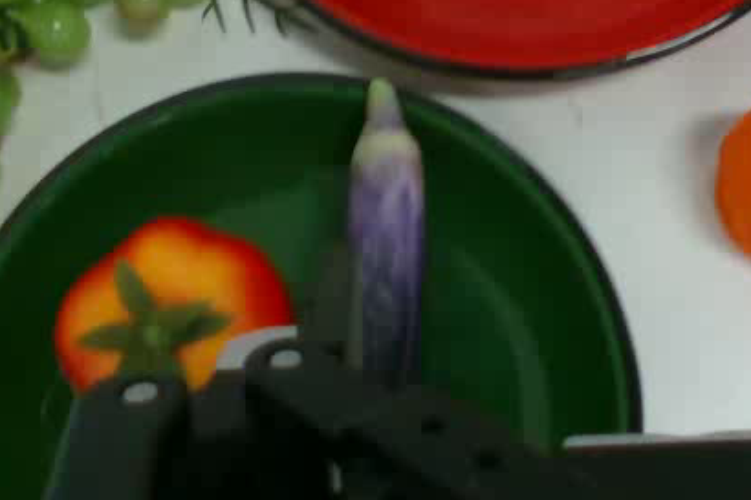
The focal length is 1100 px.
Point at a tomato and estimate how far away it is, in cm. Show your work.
Pixel: (167, 290)
Endpoints: (66, 379), (255, 247)
Size in pixels = sqrt((255 - 66)**2 + (379 - 247)**2) = 231 px
True size ~ 6.7 cm
Distance = focal length * true size / size in pixels = 1100 * 6.7 / 231 = 31.9 cm
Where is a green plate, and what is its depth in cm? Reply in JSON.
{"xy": [550, 303], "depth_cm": 36.2}
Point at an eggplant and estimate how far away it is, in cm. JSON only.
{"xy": [387, 228], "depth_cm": 34.1}
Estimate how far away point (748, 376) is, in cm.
36.0
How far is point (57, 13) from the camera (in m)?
0.373
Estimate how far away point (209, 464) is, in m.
0.128
